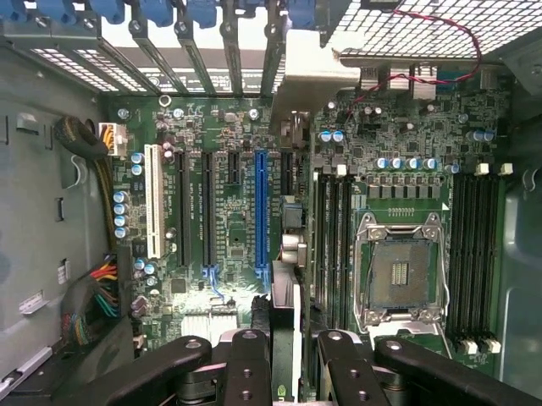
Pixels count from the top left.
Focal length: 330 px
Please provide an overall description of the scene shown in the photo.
The photo shows the interior of a computer case containing a large circuit board with expansion slots, memory slots and a processor socket. Bundles of coloured wires run along the left side, and perforated metal is visible at the top. The black jaws of a gripper extend into view from the bottom edge.

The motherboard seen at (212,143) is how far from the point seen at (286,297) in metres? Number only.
0.164

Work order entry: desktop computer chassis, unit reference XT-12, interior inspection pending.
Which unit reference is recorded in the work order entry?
XT-12

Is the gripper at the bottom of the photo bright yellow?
No, the gripper is black.

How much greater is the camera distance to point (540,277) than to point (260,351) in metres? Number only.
0.153

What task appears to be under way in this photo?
Assembling or servicing a computer

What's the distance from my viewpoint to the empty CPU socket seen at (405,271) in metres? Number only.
0.279

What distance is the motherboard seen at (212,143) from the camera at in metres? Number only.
0.263

